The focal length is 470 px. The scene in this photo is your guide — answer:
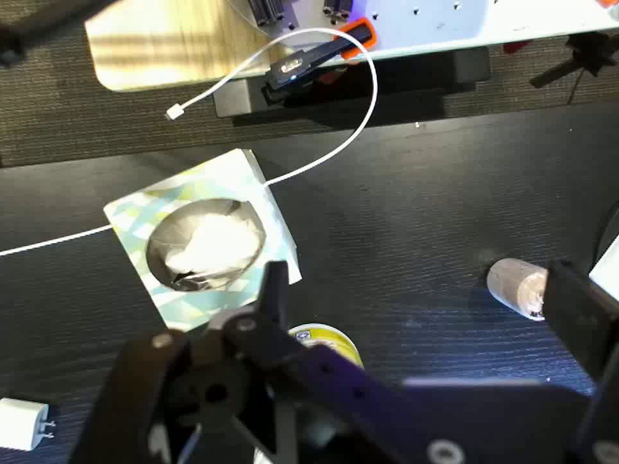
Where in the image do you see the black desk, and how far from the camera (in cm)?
(407, 213), 50.7 cm

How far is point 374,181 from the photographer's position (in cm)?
50.2

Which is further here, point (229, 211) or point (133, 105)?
point (133, 105)

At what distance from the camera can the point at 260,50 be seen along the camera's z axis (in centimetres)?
41.5

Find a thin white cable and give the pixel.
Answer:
(26,249)

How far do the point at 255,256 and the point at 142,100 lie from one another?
3.192ft

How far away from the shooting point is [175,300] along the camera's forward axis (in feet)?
1.223

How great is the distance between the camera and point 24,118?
1.184 metres

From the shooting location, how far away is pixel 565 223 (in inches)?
20.27

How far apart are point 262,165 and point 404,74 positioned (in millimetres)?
637

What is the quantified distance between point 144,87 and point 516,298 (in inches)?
15.34

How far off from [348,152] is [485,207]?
0.163 metres

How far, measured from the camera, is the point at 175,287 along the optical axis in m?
0.372

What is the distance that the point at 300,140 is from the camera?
491mm

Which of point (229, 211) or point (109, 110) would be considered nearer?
point (229, 211)

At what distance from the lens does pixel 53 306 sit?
19.85 inches

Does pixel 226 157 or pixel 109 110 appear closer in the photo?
pixel 226 157

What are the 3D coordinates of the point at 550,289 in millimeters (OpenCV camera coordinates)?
(81, 19, 155)

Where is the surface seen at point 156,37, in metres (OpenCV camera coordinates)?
(-0.133, -0.170, 0.420)
